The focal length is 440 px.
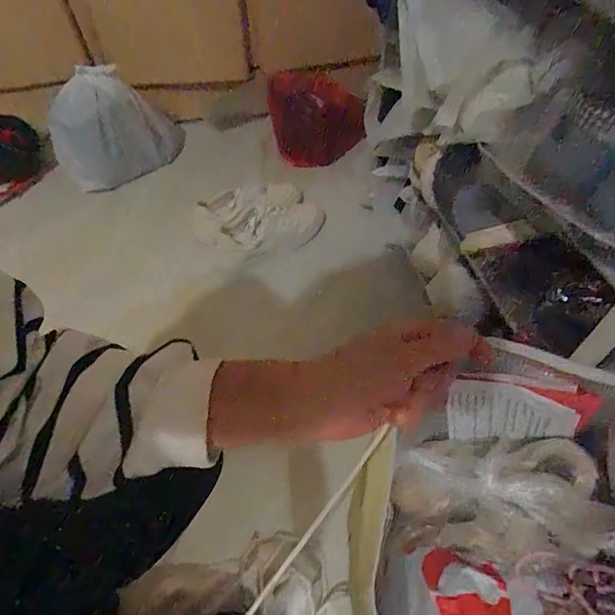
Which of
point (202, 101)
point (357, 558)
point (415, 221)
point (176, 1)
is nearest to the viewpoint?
point (357, 558)

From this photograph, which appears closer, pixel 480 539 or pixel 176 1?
pixel 480 539

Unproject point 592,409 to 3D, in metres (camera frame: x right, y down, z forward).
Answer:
(0.320, 0.115, 0.494)

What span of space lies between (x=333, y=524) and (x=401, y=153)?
23.44 inches

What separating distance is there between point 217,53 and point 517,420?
2.998ft

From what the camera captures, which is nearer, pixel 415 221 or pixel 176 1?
pixel 415 221

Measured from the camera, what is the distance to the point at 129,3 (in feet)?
3.153

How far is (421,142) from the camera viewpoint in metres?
0.677

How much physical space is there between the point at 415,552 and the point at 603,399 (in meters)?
0.273

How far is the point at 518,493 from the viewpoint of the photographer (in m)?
0.511

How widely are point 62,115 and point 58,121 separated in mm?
20

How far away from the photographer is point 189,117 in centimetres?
121.5

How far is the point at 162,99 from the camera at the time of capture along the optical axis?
1193 mm

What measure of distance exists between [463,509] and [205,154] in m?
1.079

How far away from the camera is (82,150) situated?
110.4 centimetres

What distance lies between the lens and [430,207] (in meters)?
0.803

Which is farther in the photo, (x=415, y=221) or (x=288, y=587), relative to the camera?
(x=415, y=221)

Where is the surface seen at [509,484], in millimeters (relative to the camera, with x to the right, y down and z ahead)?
(239, 210, 521)

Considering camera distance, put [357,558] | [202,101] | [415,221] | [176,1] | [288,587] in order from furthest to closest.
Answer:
[202,101] → [176,1] → [415,221] → [288,587] → [357,558]

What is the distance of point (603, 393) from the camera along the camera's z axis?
472 mm

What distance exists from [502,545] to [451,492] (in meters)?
0.077

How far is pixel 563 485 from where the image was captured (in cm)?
50.3

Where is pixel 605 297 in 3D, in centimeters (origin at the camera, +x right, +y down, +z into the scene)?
(28.5, -1.0, 42.1)
